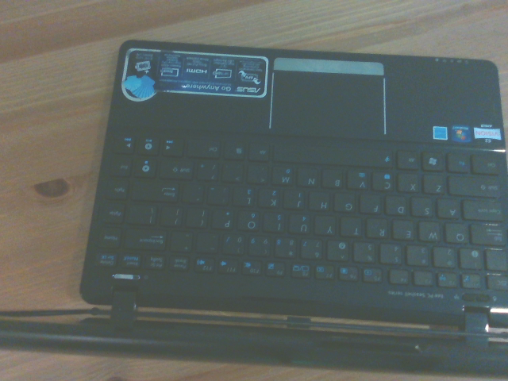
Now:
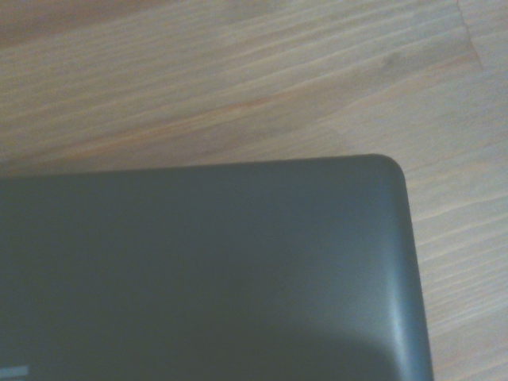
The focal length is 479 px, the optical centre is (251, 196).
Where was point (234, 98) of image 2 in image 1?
[389, 20]
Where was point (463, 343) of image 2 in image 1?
[504, 134]
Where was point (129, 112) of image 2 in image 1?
[341, 24]
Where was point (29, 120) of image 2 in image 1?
[299, 26]
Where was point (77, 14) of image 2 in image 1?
out of view
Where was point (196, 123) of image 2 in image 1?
[371, 30]
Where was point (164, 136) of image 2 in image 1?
[357, 35]
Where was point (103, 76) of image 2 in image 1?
[330, 10]
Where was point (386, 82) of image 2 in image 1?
[462, 16]
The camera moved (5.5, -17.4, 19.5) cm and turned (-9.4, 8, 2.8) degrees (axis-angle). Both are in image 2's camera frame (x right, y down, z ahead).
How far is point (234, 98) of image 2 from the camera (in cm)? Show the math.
Match in image 1: (389, 20)
Lens distortion: small
With the camera's turn undone = (389, 20) rotated by (9.4, -8, -2.8) degrees = (316, -74)
Shift in y = -74 - 98 = -172 px
Pixels from centre = -74 - 196 = -270 px
Depth = (focal length * move down - pixels from centre * move ahead) / shift = (479 * (-17.4) - (-270) * 19.5) / (-172) = (-8334.6 - (-5265)) / (-172) = -3069.6 / (-172) = 17.8 cm
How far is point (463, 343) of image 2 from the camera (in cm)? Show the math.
Match in image 1: (504, 134)
Lens distortion: small
With the camera's turn undone = (504, 134) rotated by (9.4, -8, -2.8) degrees = (426, 47)
Shift in y = 47 - 343 = -296 px
Pixels from centre = 47 - 196 = -149 px
Depth = (focal length * move down - pixels from centre * move ahead) / shift = (479 * (-17.4) - (-149) * 19.5) / (-296) = (-8334.6 - (-2905.5)) / (-296) = -5429.1 / (-296) = 18.3 cm
